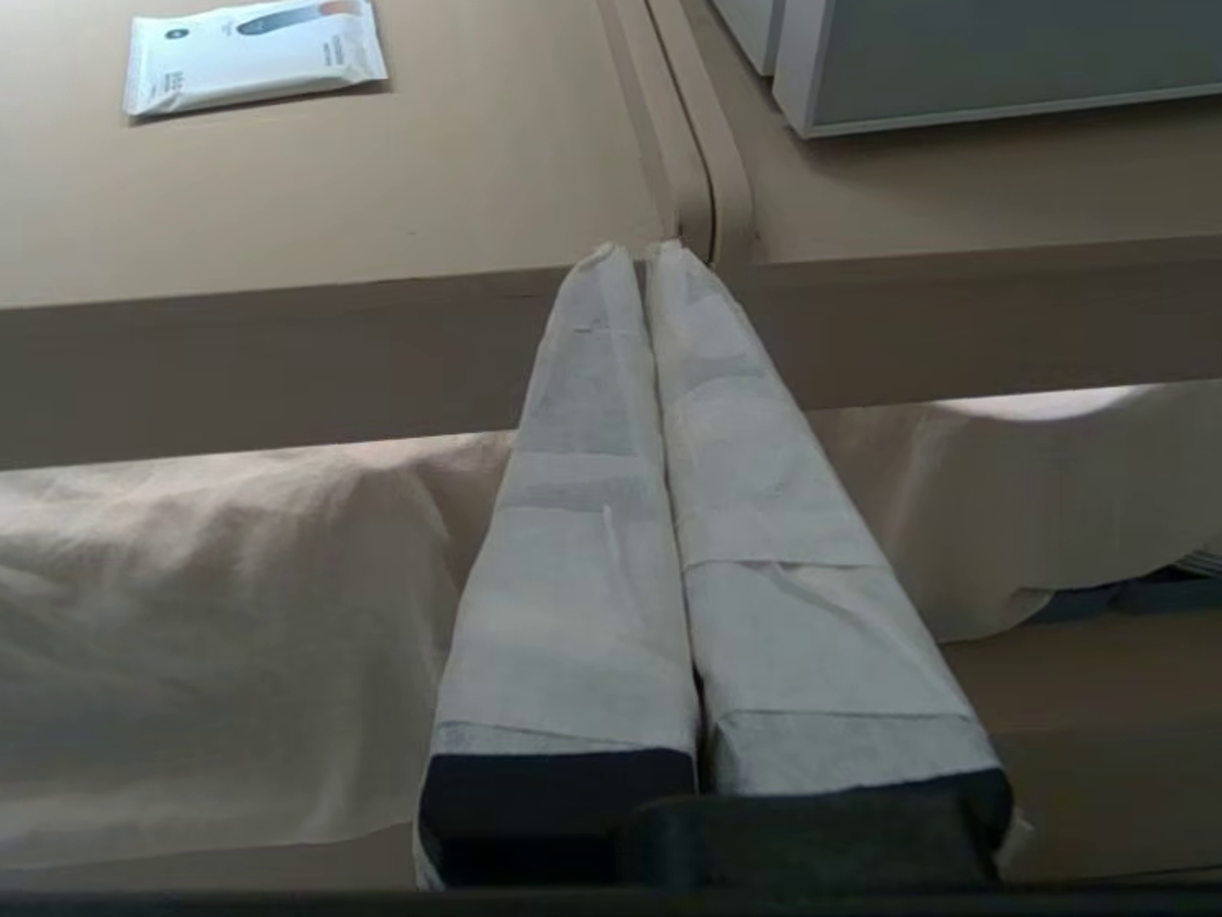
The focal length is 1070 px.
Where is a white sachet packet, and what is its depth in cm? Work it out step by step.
Position in the image: (289, 46)
Opposite edges: (128, 69), (376, 33)
Apparent size = sqrt((376 - 128)^2 + (69 - 33)^2) = 251 px
True size: about 12.4 cm
Depth = focal length * true size / apparent size = 1070 * 12.4 / 251 = 52.9 cm
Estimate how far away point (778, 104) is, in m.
0.481
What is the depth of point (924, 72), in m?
0.451
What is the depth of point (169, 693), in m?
0.757
